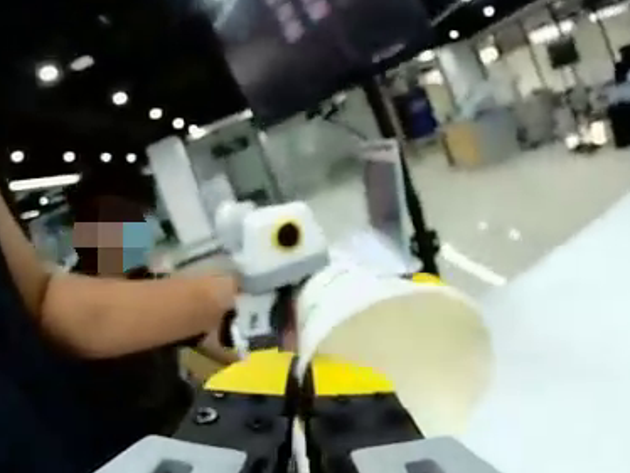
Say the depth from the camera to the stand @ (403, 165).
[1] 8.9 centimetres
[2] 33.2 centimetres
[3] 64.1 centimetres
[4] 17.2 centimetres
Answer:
3
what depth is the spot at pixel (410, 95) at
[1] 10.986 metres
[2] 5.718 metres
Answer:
2
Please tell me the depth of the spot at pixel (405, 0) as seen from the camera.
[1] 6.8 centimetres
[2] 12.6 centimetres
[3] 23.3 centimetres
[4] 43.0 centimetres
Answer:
4
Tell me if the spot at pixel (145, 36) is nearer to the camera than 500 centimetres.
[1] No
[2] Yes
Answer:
2
